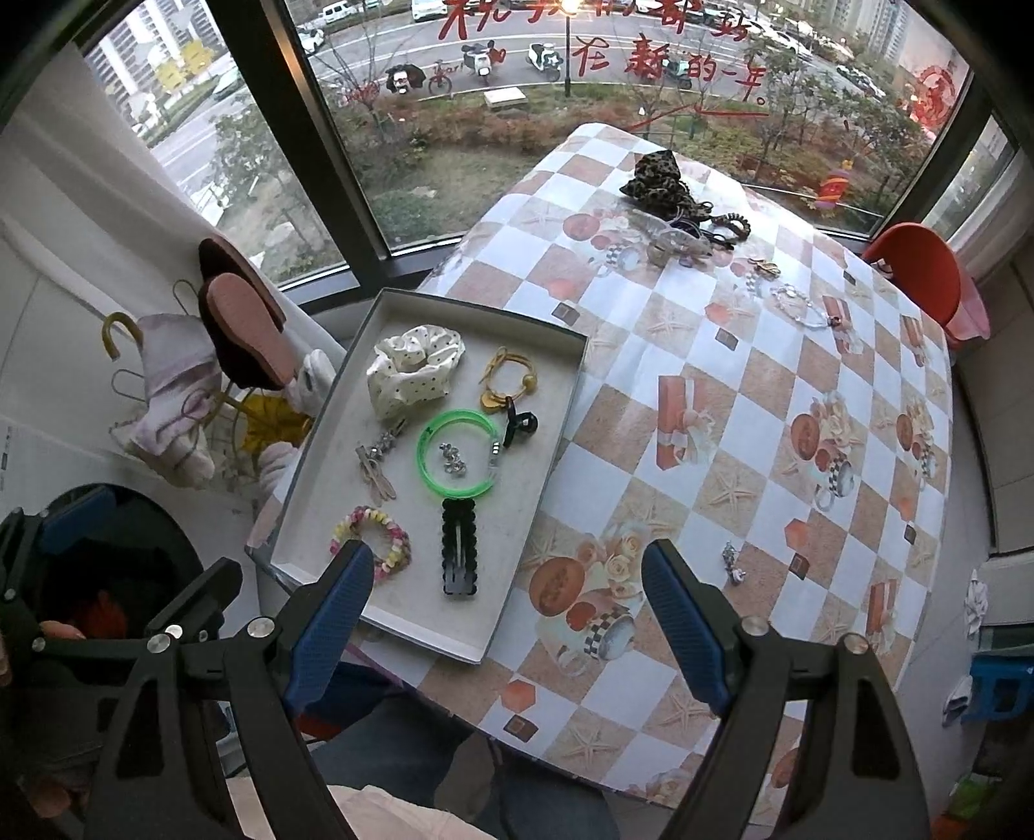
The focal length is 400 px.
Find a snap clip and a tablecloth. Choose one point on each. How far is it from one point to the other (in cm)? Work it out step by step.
Snap clip: pixel (459, 546), depth ≈ 32.2 cm
Tablecloth: pixel (742, 413), depth ≈ 34.6 cm
Difference across the image ≈ 29.9 cm
Depth difference = 34.6 - 32.2 = 2.4 cm
Distance = √(difference across the image² + depth difference²) = √(29.9² + 2.4²) = 30.0 cm
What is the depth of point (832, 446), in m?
0.33
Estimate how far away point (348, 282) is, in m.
0.90
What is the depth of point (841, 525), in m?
0.30
